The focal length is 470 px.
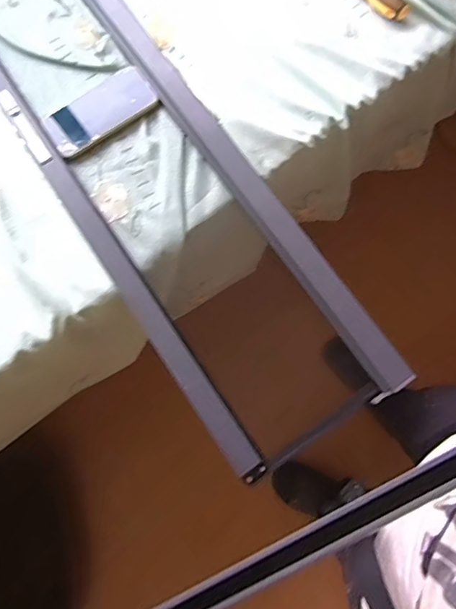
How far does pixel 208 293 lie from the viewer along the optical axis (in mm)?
933

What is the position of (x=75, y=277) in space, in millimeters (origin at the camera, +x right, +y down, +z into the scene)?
(-203, -39, 640)

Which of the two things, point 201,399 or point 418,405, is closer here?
point 201,399

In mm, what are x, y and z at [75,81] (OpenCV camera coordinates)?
(-230, -337, 686)

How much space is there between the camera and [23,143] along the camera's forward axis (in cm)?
66.2

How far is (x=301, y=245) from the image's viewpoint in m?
0.601

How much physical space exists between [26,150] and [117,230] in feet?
0.585

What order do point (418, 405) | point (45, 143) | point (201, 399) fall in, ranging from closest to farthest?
point (201, 399)
point (45, 143)
point (418, 405)

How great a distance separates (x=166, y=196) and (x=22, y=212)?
7.66 inches

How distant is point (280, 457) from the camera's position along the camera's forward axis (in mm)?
602

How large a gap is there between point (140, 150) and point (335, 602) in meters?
0.636

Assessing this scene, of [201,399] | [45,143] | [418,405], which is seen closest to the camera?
[201,399]

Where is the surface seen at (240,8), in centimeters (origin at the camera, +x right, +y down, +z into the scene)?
(2.0, -47.0, 69.7)

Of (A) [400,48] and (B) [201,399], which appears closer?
(B) [201,399]

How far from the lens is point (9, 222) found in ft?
2.097

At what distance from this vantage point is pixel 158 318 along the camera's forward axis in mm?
616

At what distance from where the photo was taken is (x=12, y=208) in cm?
64.4

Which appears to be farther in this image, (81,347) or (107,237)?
(81,347)

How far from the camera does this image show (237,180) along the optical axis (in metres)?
0.623

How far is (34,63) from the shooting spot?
2.269 feet

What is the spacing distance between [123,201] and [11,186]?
154 mm

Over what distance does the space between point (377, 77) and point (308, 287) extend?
34.3 centimetres

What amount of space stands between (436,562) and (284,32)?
0.688m
